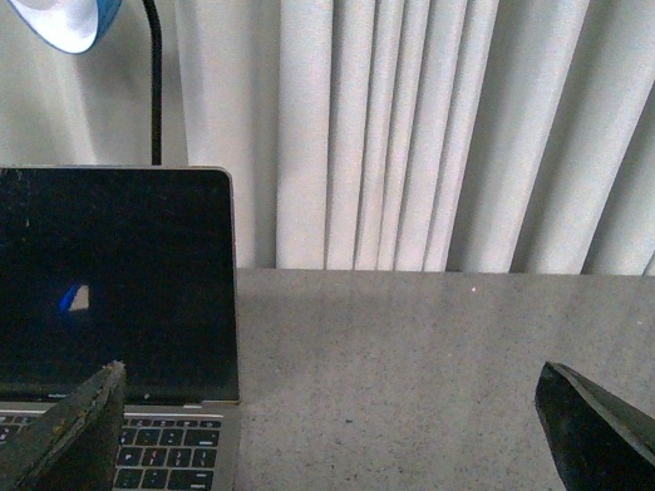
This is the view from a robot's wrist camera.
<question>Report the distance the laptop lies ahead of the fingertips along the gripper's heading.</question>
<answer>About 23.4 cm.</answer>
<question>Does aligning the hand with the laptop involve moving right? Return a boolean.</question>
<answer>False</answer>
